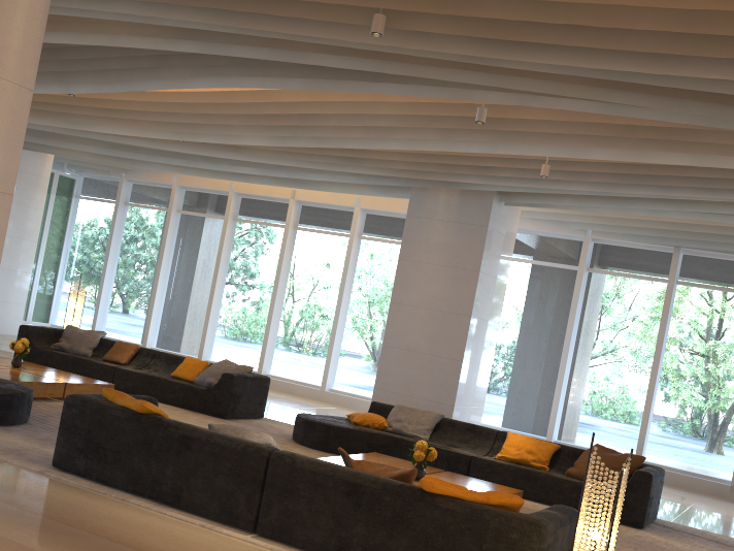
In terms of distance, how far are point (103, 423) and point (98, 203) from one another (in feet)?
44.1

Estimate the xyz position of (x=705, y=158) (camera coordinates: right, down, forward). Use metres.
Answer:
(3.10, -1.07, 8.42)

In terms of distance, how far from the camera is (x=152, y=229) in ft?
60.9

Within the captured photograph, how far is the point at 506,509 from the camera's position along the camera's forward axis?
5.42 m

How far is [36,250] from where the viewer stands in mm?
18589

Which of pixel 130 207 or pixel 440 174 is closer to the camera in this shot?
pixel 440 174

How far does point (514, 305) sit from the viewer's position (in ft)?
49.2

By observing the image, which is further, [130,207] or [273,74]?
[130,207]

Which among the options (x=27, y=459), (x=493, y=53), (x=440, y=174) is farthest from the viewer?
(x=440, y=174)

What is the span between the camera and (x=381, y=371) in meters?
13.0

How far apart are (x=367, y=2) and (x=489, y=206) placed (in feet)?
21.2

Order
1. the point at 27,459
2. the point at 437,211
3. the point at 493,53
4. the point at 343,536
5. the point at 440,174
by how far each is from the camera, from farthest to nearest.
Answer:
the point at 437,211
the point at 440,174
the point at 27,459
the point at 493,53
the point at 343,536

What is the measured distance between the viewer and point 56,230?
62.2 feet

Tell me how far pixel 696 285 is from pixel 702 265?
32 cm

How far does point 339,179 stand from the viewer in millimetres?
13662

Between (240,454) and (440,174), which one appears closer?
(240,454)

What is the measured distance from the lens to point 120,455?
6.50 meters

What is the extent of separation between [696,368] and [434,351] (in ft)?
13.5

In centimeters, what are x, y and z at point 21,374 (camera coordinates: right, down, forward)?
(-391, 111, 1030)

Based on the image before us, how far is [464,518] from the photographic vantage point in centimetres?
532

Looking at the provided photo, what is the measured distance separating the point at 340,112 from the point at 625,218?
552 cm

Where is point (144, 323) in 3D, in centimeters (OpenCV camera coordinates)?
(-446, 97, 1833)

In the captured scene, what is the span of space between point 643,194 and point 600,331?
4.35 meters
